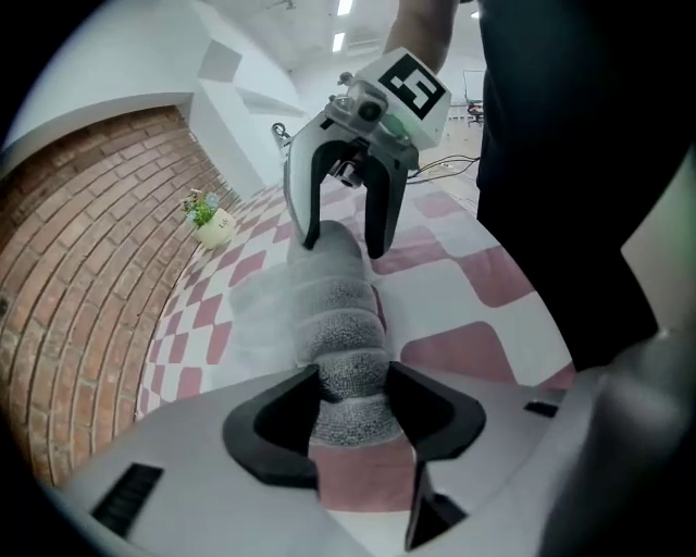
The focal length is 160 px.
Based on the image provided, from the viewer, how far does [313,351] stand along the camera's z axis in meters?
0.097

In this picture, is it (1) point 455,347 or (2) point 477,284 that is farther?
(2) point 477,284

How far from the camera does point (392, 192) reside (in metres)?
0.140

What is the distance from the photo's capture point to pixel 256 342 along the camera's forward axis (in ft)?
0.553

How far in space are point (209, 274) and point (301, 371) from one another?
414mm

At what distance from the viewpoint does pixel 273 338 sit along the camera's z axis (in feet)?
0.500

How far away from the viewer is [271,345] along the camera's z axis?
150 millimetres

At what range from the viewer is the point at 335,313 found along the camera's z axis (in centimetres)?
10.3

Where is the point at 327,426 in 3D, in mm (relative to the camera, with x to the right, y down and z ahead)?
(-13, 78, 72)

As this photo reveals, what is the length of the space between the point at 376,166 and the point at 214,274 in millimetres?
400

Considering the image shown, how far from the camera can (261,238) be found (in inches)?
12.93

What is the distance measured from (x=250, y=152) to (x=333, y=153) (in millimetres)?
1044

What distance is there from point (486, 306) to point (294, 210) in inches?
7.11

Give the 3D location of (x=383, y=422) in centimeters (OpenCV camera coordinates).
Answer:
(1.7, 7.6, 7.2)

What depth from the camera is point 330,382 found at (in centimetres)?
8.5

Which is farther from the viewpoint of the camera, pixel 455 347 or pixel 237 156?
pixel 237 156

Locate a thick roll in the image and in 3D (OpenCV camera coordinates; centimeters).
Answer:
(336, 305), at (-1.0, 1.4, 10.5)

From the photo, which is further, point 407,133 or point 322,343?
point 407,133
